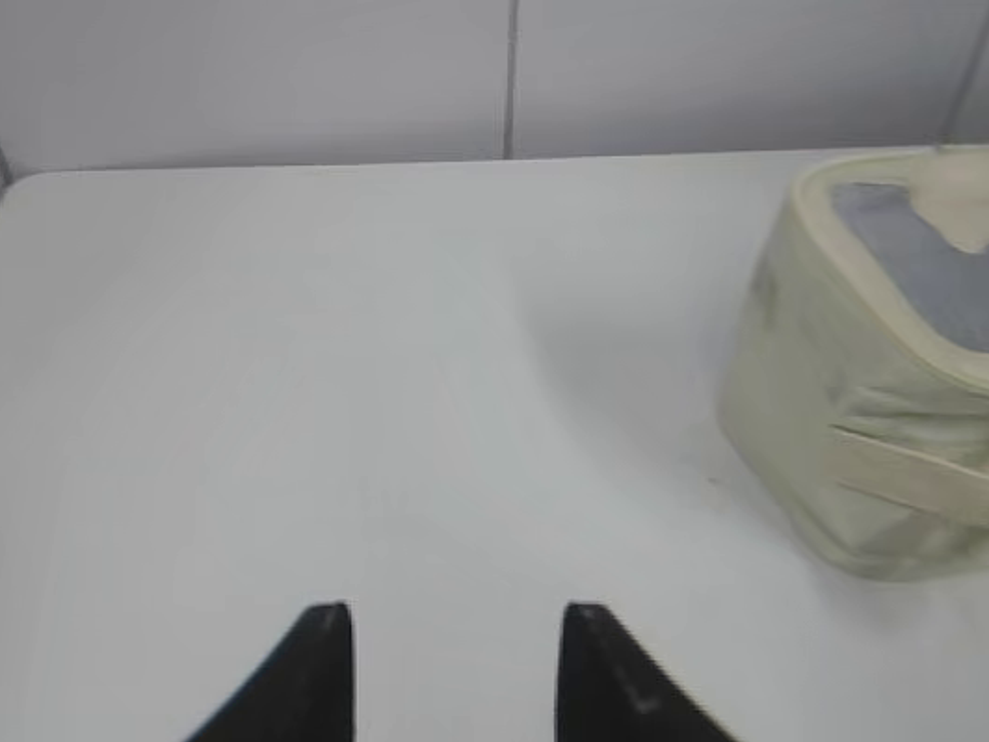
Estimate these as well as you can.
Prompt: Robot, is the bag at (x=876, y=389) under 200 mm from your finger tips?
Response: nope

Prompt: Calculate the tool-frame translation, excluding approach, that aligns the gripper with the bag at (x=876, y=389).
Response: right: 174 mm / down: 47 mm

